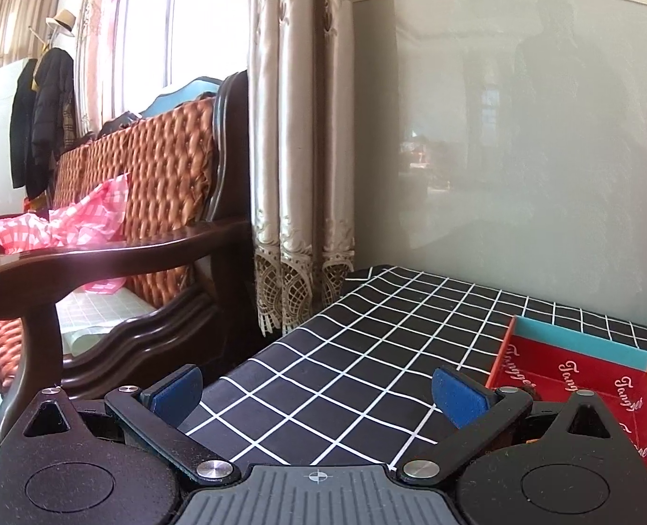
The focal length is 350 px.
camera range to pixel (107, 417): 7.5 centimeters
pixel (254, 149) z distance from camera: 58.9 centimeters
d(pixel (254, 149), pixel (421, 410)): 49.9 centimeters
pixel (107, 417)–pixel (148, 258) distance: 47.0 centimeters
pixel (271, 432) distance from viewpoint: 24.3 centimeters
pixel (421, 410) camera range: 26.5 centimeters
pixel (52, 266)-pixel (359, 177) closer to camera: pixel (52, 266)
